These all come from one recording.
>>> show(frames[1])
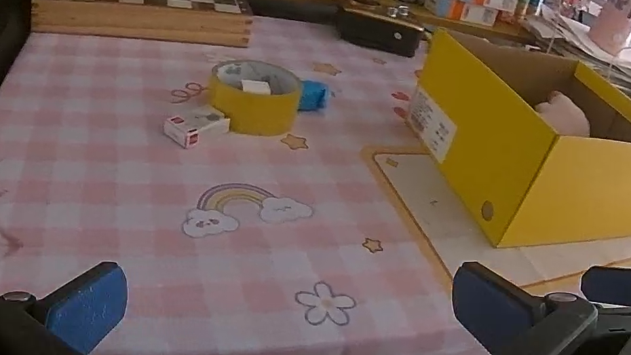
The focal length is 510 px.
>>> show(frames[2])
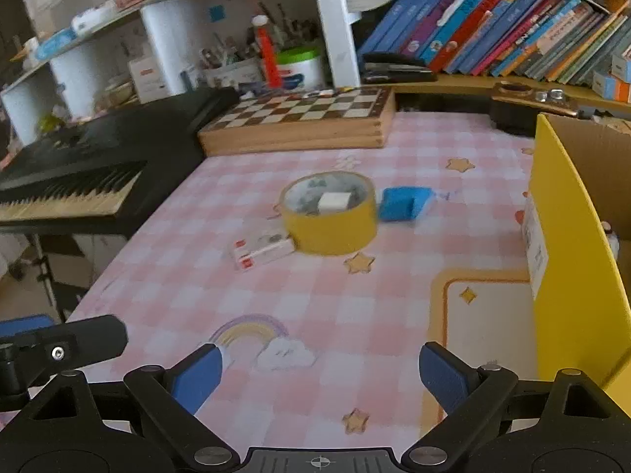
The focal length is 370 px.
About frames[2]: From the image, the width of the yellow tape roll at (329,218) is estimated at 3.4 inches.
